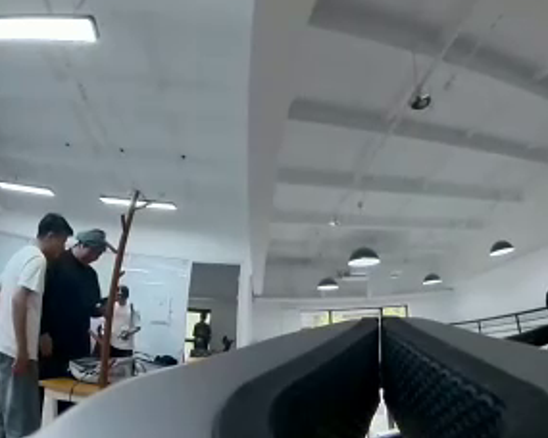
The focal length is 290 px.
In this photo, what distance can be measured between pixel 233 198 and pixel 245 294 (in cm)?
201.9

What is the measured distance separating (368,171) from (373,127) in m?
1.32

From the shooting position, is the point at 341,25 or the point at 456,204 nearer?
the point at 341,25

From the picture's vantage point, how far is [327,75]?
10.477 ft

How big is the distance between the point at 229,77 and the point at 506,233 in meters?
6.93

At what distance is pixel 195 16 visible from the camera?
8.693 ft

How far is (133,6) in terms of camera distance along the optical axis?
2572mm

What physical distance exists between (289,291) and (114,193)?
4639 millimetres

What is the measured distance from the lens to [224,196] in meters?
6.41

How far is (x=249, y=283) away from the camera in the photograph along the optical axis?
646.0cm

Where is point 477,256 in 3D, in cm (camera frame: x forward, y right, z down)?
(633.3, 518.7, 115.1)

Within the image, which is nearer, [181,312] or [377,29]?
[377,29]

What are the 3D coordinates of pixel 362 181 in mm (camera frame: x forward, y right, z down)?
(5216, 1614, -692)

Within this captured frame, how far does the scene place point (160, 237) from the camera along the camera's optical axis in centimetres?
629.6

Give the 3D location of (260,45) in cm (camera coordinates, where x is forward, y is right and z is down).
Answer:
(111.7, -9.4, -71.0)

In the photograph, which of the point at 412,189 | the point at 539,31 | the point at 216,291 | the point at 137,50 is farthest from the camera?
the point at 216,291

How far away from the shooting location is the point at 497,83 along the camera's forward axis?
272.9 centimetres

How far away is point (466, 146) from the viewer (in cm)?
378.8

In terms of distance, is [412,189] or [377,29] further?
[412,189]

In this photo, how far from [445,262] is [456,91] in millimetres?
5765

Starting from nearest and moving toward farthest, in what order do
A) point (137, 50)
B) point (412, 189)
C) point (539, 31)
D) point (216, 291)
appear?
point (539, 31) → point (137, 50) → point (412, 189) → point (216, 291)

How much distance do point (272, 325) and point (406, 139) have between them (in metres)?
5.25

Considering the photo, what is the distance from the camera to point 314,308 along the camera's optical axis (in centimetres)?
735.3
